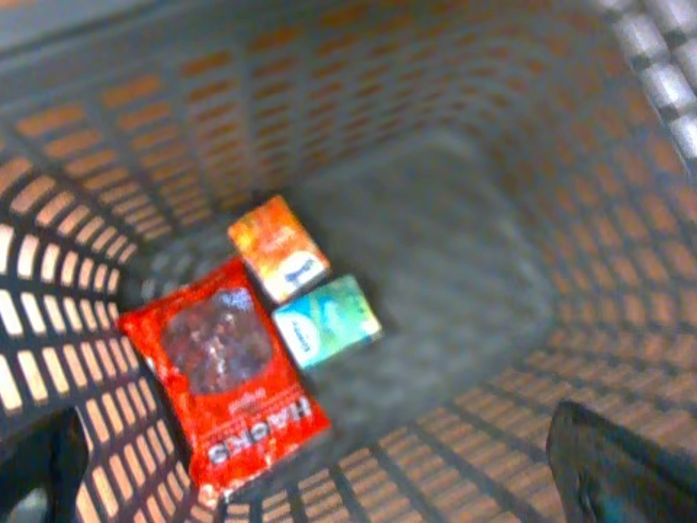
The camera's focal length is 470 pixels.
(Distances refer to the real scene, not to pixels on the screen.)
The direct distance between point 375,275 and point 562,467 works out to 34.1 cm.
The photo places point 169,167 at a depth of 29.2 cm.
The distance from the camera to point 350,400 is 40.8 cm.
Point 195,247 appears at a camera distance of 40.4 cm.
